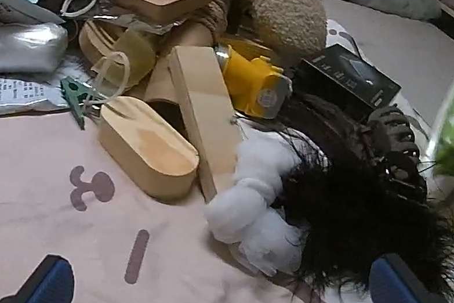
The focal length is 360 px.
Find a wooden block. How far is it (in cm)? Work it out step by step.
Position in the image: (208, 114)
Endpoints: (185, 126), (235, 112)
Apparent size = √((235 − 185)² + (126 − 112)²) = 52 px
Physical size ≈ 3.8 cm
Distance = focal length × physical size / apparent size = 360 × 3.8 / 52 = 26.3 cm
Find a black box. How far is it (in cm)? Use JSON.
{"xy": [333, 74], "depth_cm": 34.8}
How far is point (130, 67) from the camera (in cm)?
27.6
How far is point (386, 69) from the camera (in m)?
0.576
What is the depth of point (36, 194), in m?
0.193
